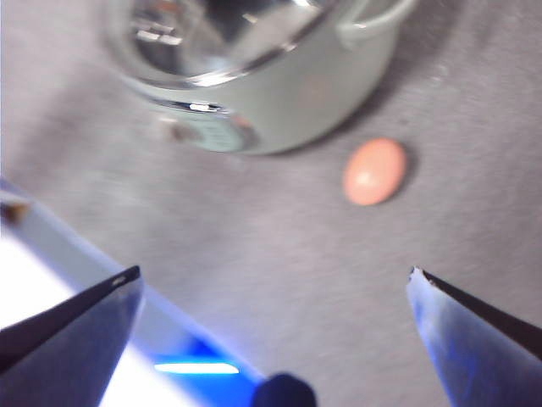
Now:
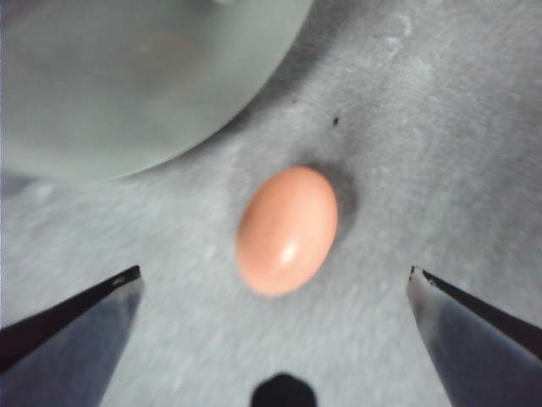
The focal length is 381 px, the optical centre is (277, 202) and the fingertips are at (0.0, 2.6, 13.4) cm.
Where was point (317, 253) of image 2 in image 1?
[390, 182]
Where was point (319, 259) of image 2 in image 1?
[391, 187]
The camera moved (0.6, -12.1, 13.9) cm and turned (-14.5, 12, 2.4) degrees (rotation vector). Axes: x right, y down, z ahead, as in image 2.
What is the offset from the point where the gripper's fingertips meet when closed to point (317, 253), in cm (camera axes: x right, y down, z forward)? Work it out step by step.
Same point in image 1: (390, 182)
Lens distortion: small
Without the rotation = (390, 182) rotated by (14.5, -12, -2.4) degrees = (307, 81)
Parallax in y = 81 - 253 = -172 px
Pixels from centre = 81 - 202 = -121 px
Depth = (focal length * move down - pixels from centre * move ahead) / parallax = (381 * (-12.1) - (-121) * 13.9) / (-172) = (-4610.1 - (-1681.9)) / (-172) = -2928.2 / (-172) = 17.0 cm
Right of the camera = (x - centre x) * depth / focal length = (317 - 277) * 17.0 / 381 = 1.8 cm
Down from the camera = (y - centre y) * depth / focal length = (253 - 202) * 17.0 / 381 = 2.3 cm
From the fingertips = (right, down, depth) - fingertips = (1.8, 2.3, 17.0) - (0.0, 2.6, 13.4) = (1.8, -0.3, 3.6) cm
Between the fingers? no
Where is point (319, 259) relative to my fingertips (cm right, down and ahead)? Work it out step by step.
Same point in image 1: (391, 187)
Lens distortion: small
Without the rotation = (391, 187) rotated by (14.5, -12, -2.4) degrees = (308, 86)
Parallax in y = 86 - 259 = -173 px
Pixels from centre = 86 - 202 = -116 px
Depth = (focal length * move down - pixels from centre * move ahead) / parallax = (381 * (-12.1) - (-116) * 13.9) / (-173) = (-4610.1 - (-1612.4)) / (-173) = -2997.7 / (-173) = 17.3 cm
Right of the camera = (x - centre x) * depth / focal length = (319 - 277) * 17.3 / 381 = 1.9 cm
Down from the camera = (y - centre y) * depth / focal length = (259 - 202) * 17.3 / 381 = 2.6 cm
From the fingertips = (right, down, depth) - fingertips = (1.9, 2.6, 17.3) - (0.0, 2.6, 13.4) = (1.9, 0.0, 3.9) cm
Between the fingers? no
